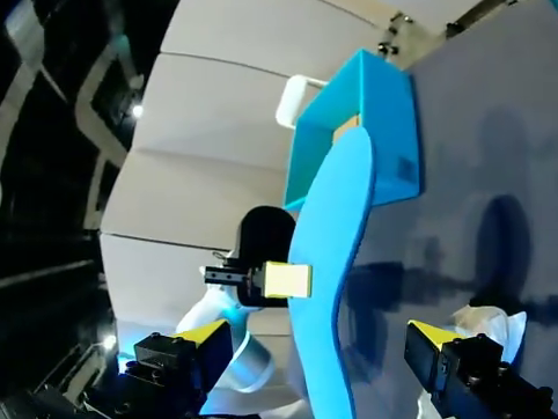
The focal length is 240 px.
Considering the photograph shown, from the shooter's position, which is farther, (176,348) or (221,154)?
(221,154)

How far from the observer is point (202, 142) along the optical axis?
181.5 cm

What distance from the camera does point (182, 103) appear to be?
1.69 m

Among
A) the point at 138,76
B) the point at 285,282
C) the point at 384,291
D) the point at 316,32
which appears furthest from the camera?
the point at 138,76

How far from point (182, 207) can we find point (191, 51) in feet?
4.08

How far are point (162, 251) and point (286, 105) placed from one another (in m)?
1.38

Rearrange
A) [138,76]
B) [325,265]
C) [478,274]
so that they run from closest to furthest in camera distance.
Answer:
[325,265]
[478,274]
[138,76]

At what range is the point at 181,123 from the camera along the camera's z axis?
1731 mm

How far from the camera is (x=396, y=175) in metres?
0.37

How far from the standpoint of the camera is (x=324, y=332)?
0.439 feet

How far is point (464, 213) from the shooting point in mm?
291

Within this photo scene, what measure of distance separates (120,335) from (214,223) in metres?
1.29

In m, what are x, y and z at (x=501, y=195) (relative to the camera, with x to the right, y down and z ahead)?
(0.301, -0.031, 0.231)

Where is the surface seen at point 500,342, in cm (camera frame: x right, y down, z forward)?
(22.2, 13.2, 14.2)

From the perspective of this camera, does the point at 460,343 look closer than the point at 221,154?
Yes

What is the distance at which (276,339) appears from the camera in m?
1.94

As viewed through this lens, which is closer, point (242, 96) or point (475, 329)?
point (475, 329)

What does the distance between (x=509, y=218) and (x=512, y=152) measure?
0.10m

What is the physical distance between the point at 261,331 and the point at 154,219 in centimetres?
125.5

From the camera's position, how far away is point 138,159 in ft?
5.44

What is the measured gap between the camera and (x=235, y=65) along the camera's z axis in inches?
66.83

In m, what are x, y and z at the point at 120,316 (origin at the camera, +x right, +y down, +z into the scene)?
(-1.354, 0.811, 1.567)

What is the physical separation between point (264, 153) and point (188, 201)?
0.72m
